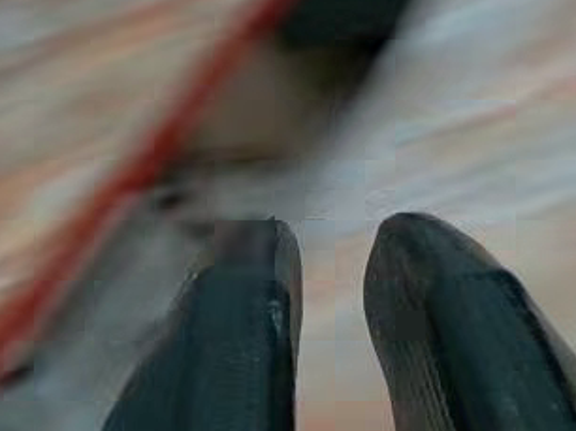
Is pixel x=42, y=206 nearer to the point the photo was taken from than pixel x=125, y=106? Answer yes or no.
yes
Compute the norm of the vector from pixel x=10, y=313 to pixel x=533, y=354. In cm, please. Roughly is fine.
33 centimeters
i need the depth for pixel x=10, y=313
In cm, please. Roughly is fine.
36 centimeters
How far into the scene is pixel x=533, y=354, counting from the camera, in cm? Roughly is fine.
7 centimeters
